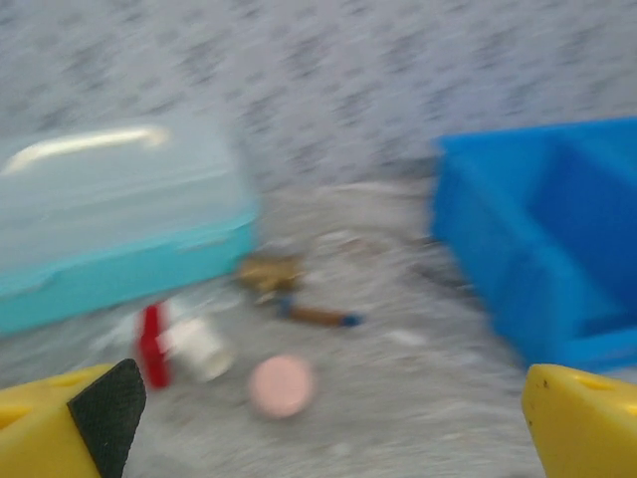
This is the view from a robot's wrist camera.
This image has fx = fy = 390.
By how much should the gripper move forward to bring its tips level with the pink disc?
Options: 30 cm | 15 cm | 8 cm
15 cm

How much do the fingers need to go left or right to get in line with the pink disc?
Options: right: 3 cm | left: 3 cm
left: 3 cm

